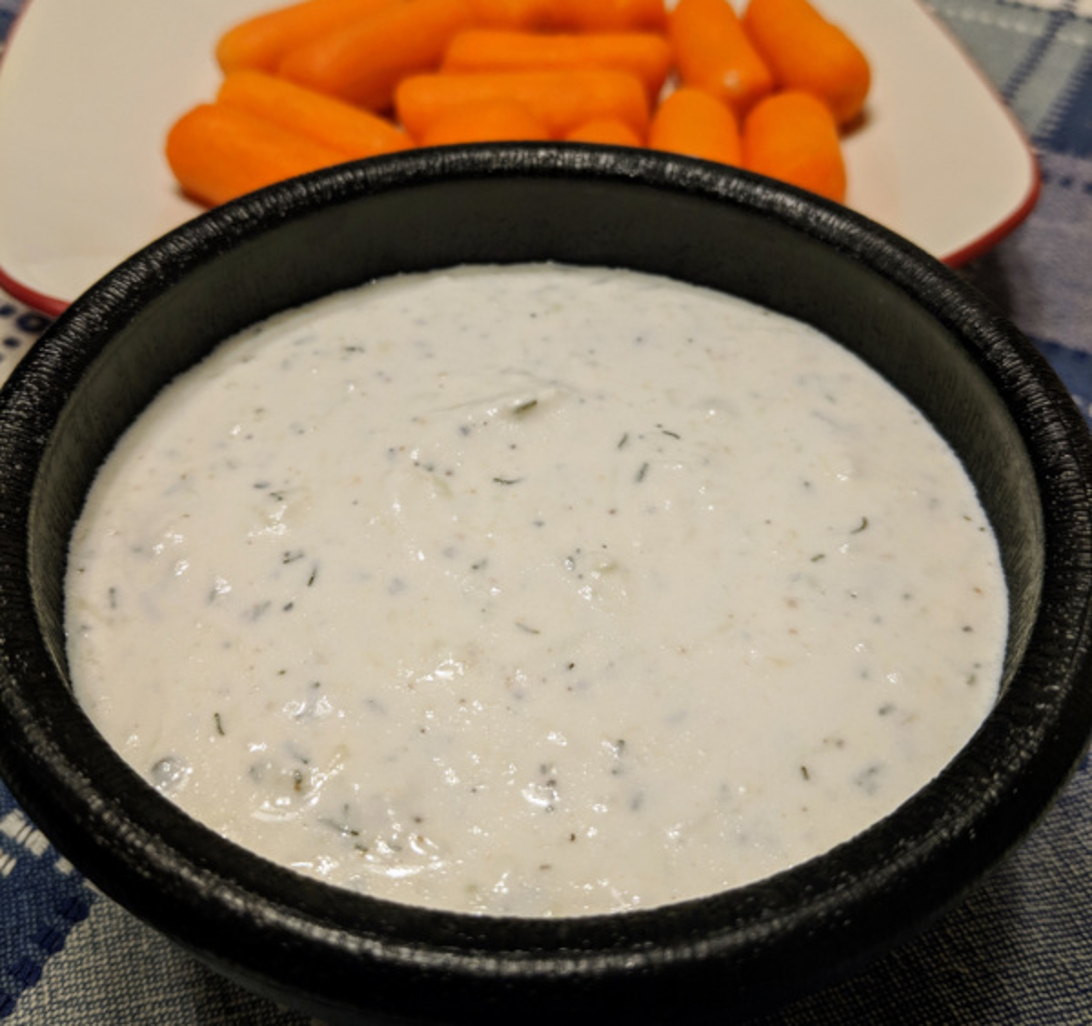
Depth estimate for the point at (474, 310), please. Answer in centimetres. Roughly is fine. 28 centimetres
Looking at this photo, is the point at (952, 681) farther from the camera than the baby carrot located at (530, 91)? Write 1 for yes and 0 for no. 0
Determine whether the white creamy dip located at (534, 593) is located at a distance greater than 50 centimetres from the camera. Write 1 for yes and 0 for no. 0
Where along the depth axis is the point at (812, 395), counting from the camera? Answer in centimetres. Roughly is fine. 26 centimetres
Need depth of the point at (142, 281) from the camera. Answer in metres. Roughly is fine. 0.25 metres
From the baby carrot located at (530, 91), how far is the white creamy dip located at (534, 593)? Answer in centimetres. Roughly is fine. 15 centimetres
